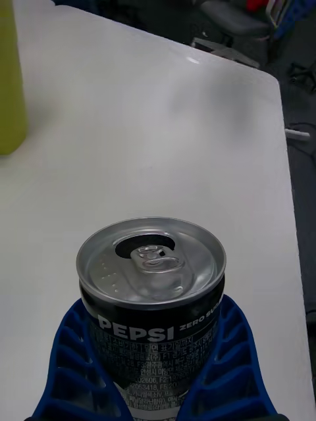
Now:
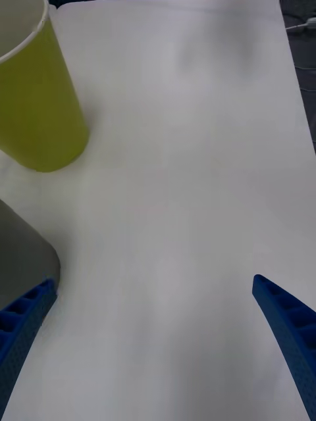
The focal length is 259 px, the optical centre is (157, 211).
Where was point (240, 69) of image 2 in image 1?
[232, 134]
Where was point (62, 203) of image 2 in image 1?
out of view
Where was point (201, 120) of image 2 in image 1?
[175, 172]
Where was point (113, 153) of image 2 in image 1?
[47, 173]
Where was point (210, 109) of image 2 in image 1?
[190, 163]
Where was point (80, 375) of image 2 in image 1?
out of view
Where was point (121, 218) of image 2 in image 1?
[14, 270]
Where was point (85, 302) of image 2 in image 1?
out of view
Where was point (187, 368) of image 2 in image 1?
out of view
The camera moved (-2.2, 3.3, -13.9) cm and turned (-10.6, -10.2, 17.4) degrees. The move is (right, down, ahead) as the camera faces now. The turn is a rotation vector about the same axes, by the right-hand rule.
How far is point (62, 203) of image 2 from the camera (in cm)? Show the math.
Match in image 1: out of view, so can't triangulate
Depth: about 46.6 cm
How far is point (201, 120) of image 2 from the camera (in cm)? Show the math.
Match in image 1: (175, 172)
Lens distortion: small
Corrected for the turn = (175, 172) rotated by (10.6, 10.2, -17.4) degrees = (203, 109)
Disparity in y = 109 - 120 = -11 px
Pixels from centre = 109 - 211 = -102 px
Depth = (focal length * move down - pixels from centre * move ahead) / disparity = (259 * 3.3 - (-102) * (-13.9)) / (-11) = (854.7 - 1417.8) / (-11) = -563.1 / (-11) = 51.2 cm
